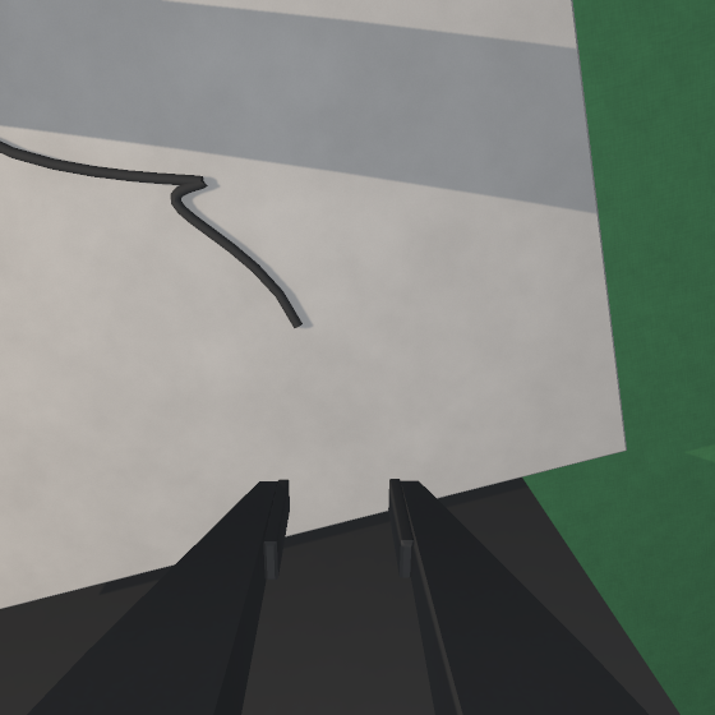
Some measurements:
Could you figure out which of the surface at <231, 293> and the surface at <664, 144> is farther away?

the surface at <664, 144>

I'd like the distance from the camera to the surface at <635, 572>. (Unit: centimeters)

145.8 centimeters

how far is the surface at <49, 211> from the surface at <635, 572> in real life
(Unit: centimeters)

168.6 centimeters

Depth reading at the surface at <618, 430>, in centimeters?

37.0 centimeters

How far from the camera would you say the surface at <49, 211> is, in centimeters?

31.3 centimeters

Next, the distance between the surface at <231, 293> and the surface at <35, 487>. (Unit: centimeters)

21.1 centimeters

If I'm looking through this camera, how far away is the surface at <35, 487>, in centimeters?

36.9 centimeters

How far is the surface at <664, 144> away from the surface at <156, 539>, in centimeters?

127.4 centimeters

